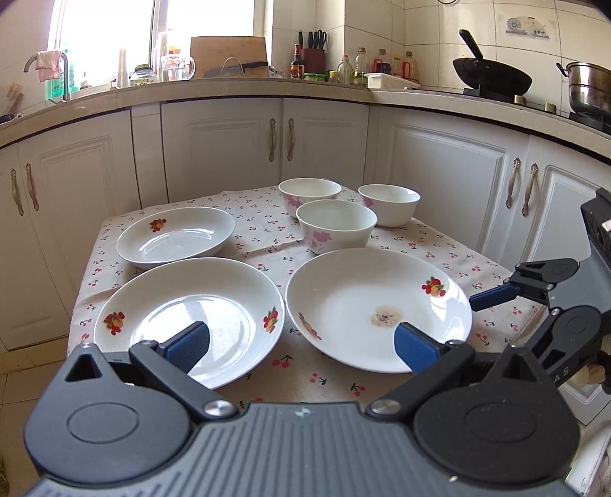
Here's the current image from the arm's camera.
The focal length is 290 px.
nearer the camera? the point at (206, 273) or the point at (167, 73)
point at (206, 273)

How far away from the viewer does the point at (393, 372) sit? Answer in millimeters. Just the number.
182

The point at (296, 365) further away than the point at (150, 247)?
no

How far back from the lens is the point at (278, 240)? Answer in millimeters. Just the number.
420

Range to the point at (480, 325)? Answer in millimeters. Just the number.
259

Any idea how far the point at (480, 325) is from the point at (167, 73)? Answer in millimeters. Just the number.
923

What's the as-the-crow-flies distance from the point at (150, 247) to the point at (278, 240)? Answer in millimeters. Just the number.
198

